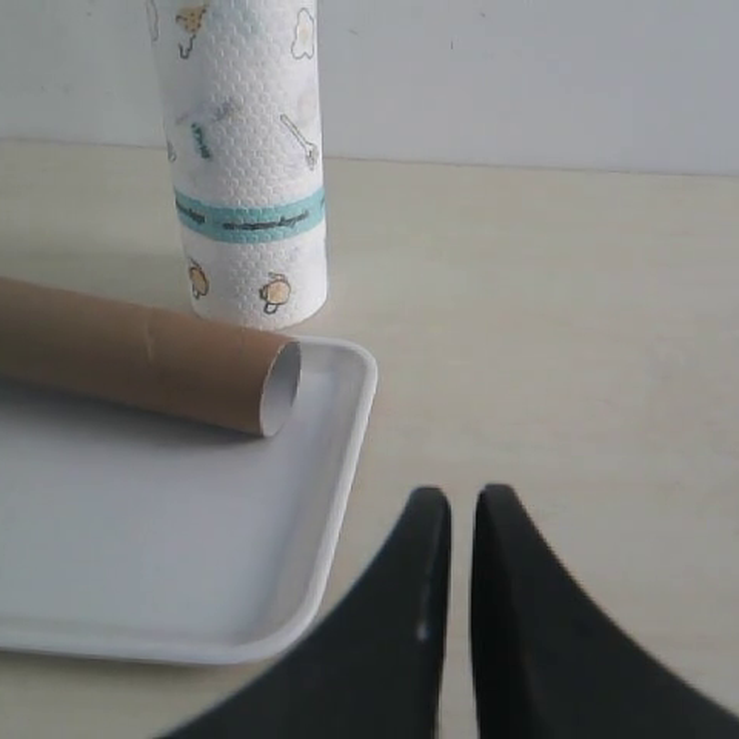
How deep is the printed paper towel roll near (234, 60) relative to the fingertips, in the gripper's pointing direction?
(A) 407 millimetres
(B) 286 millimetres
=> B
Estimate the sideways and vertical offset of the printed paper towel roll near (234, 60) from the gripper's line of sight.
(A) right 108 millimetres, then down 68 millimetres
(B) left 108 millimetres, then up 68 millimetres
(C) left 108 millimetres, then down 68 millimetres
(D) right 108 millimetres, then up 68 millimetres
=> B
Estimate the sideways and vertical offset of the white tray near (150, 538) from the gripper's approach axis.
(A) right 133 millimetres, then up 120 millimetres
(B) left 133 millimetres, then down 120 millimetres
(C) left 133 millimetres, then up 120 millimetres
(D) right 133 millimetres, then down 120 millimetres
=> B
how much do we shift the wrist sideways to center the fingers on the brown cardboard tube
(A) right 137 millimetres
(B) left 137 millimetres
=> B
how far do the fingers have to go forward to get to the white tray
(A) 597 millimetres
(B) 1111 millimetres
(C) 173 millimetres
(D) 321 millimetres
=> C
